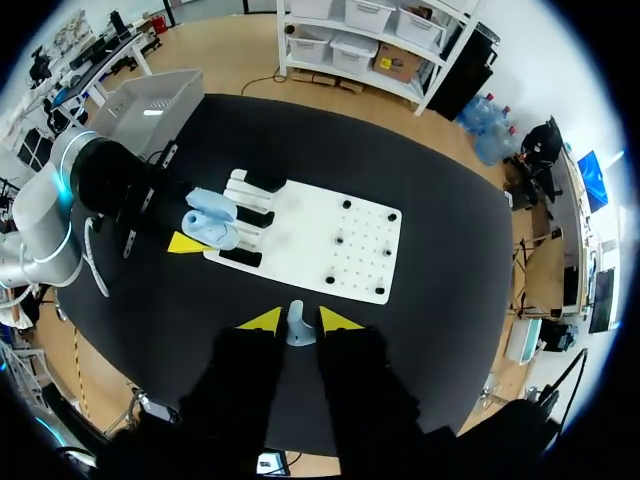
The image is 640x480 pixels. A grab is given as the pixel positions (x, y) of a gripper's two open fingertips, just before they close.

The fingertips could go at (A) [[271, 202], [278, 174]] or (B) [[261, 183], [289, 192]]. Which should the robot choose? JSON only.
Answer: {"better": "A", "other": "finger_hits_object"}

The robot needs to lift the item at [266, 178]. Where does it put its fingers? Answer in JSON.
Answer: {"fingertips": [[257, 205], [274, 168]]}

